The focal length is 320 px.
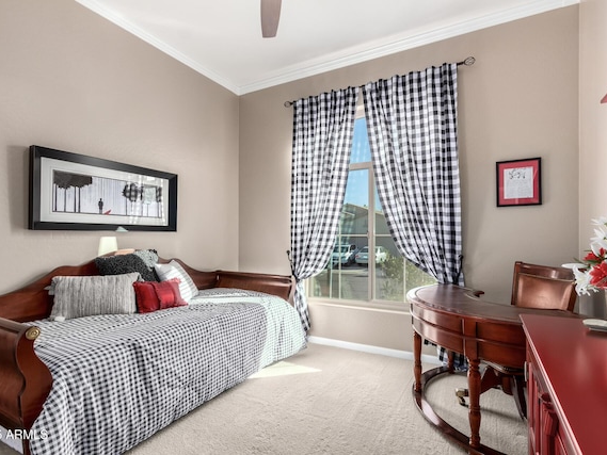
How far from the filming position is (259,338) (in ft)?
8.84

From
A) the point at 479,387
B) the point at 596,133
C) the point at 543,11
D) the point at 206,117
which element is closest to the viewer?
the point at 479,387

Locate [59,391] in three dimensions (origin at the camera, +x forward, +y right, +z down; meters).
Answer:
(1.47, -1.09, 0.73)

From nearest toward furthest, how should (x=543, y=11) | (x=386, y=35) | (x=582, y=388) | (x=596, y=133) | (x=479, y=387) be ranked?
(x=582, y=388) < (x=479, y=387) < (x=596, y=133) < (x=543, y=11) < (x=386, y=35)

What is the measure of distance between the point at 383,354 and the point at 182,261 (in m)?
2.21

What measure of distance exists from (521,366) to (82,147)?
3195 millimetres

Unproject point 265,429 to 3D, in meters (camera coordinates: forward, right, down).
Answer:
(1.96, -0.23, 1.23)

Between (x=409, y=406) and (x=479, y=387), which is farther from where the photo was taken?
(x=409, y=406)

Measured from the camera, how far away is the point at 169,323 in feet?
7.00

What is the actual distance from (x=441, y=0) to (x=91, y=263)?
3456 mm

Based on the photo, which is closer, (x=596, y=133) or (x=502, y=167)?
(x=596, y=133)

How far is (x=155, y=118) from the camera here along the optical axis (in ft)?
10.2

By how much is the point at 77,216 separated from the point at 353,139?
259 cm

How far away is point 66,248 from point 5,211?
0.44 meters

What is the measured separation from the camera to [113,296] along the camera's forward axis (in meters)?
2.35

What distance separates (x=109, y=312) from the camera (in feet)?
7.60

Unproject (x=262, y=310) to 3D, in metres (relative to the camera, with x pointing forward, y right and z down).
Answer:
(2.79, -0.35, 0.72)

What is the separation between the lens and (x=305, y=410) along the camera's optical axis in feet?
7.07

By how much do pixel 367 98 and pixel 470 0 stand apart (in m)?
1.07

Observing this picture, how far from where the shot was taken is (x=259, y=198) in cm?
388

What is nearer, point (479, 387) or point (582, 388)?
point (582, 388)

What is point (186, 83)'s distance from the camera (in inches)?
134

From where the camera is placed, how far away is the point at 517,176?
2.55m
